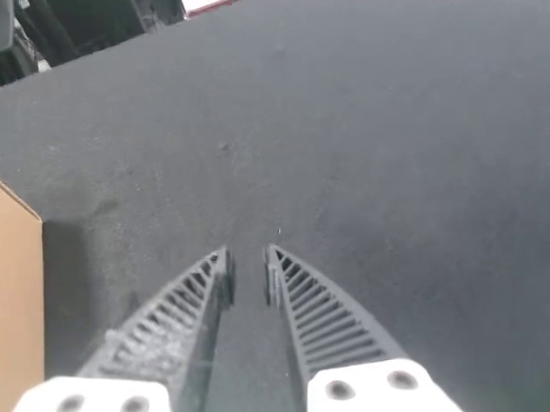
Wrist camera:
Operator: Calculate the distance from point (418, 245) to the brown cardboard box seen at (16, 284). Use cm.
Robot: About 21.6 cm.
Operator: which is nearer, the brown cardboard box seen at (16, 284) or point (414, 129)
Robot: The brown cardboard box seen at (16, 284).
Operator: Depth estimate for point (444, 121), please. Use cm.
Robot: About 26.1 cm.
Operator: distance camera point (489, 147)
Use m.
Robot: About 0.246 m.
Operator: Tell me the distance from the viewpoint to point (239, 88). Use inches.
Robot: About 12.1 in.
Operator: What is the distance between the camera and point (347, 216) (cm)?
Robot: About 23.3 cm.
